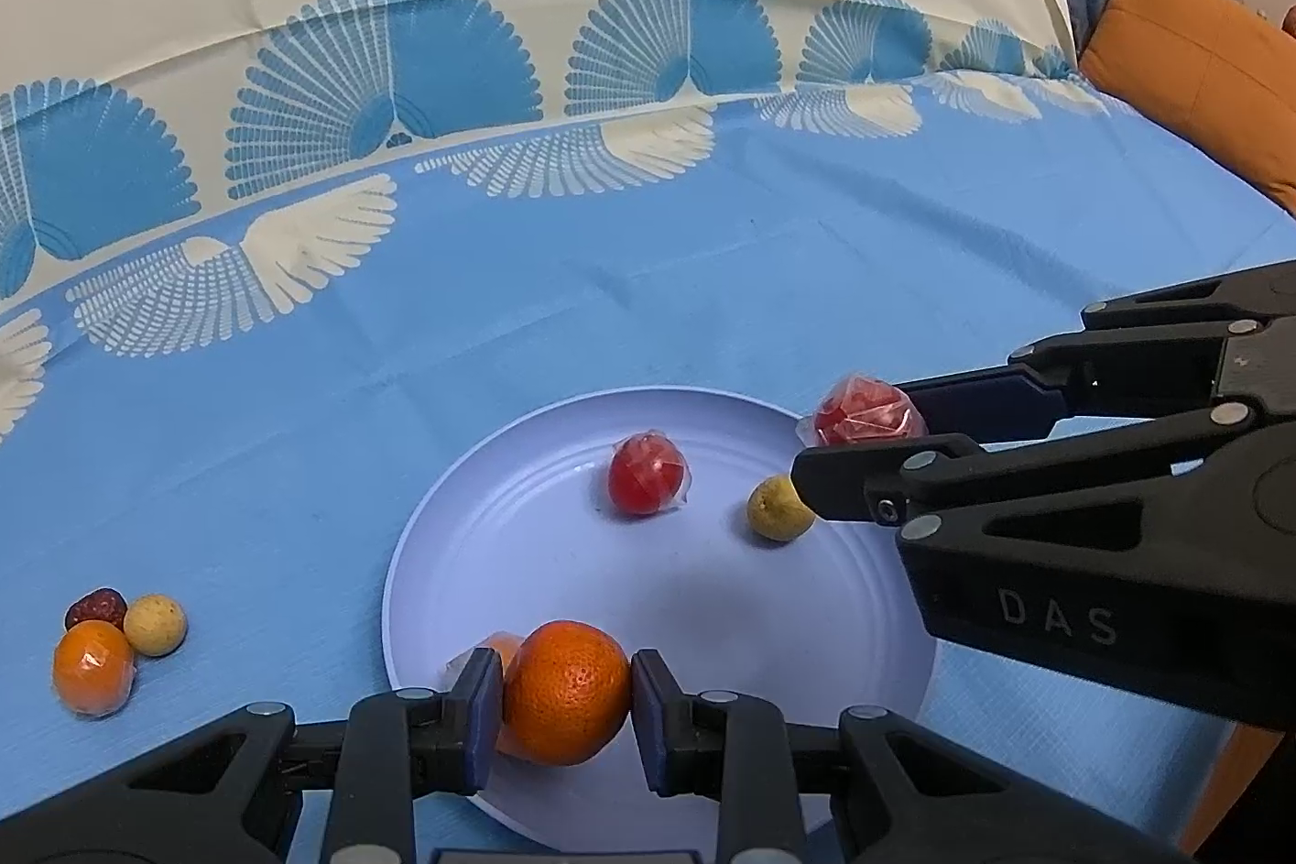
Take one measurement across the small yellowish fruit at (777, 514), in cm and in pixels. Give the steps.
Actual span ≈ 2.6 cm
Edge pixels: (757, 485), (794, 539)
Apparent span = √((794 - 757)² + (539 - 485)²) = 65 px
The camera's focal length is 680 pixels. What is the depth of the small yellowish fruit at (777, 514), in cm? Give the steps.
Distance from the camera = focal length · actual span / apparent span = 680 · 2.6 / 65 = 27.2 cm
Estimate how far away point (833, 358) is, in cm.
34.8
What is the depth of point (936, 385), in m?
0.16
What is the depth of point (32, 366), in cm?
40.1
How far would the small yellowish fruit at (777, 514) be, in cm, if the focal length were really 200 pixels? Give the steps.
Distance from the camera = focal length · actual span / apparent span = 200 · 2.6 / 65 = 8.0 cm
